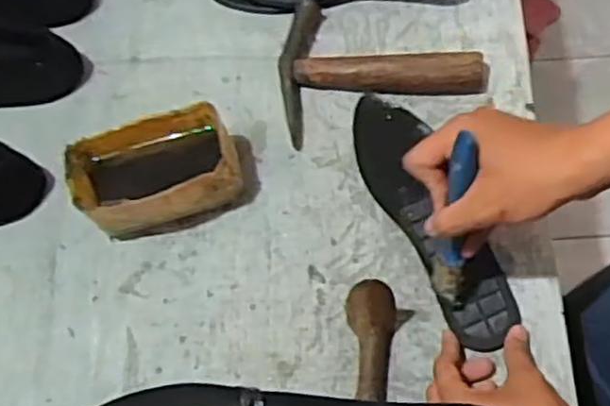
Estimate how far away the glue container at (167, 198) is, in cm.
59.6
